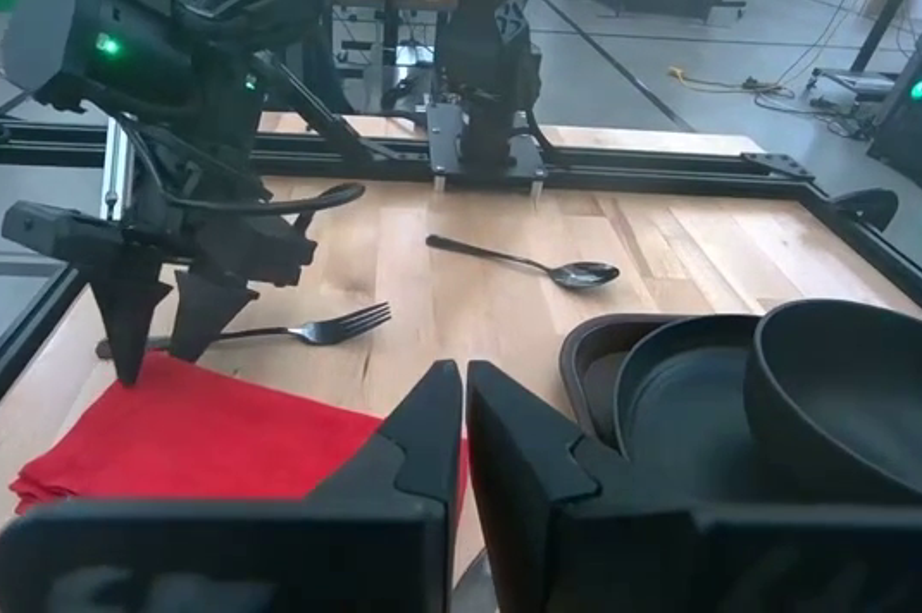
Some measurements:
From the camera's view, to reach the fork seen at <330, 331>, which way must the spoon seen at <578, 276> travel horizontally?
left
Considering only the vertical axis of the image, is the spoon seen at <578, 276> down or up from the red napkin seen at <195, 434>?
up
To land on the red napkin seen at <195, 434>, should the fork seen at <330, 331> move up or down on screen?
down
The red napkin seen at <195, 434> is where the spoon seen at <578, 276> needs to go. Does it have to move closer to the camera or farther from the camera?
closer
Is the red napkin seen at <195, 434> to the right of the spoon seen at <578, 276> or to the left of it, in the image?
left
